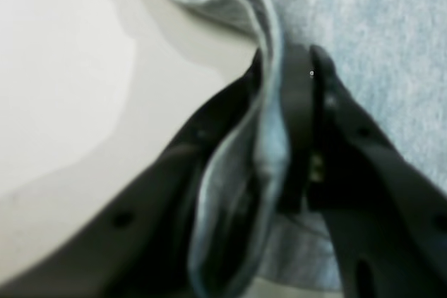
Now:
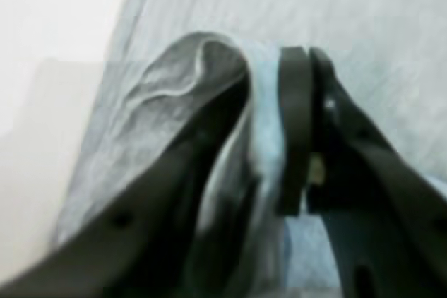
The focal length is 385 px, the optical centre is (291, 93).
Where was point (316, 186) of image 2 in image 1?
on the gripper
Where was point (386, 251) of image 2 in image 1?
on the gripper
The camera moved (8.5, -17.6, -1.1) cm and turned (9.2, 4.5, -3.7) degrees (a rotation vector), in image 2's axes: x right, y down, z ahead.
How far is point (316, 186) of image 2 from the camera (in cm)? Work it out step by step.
Match in image 1: it moves with the camera, so can't triangulate
Estimated depth: about 9.7 cm
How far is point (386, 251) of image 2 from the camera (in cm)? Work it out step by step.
Match in image 1: it moves with the camera, so can't triangulate
Estimated depth: about 6.9 cm
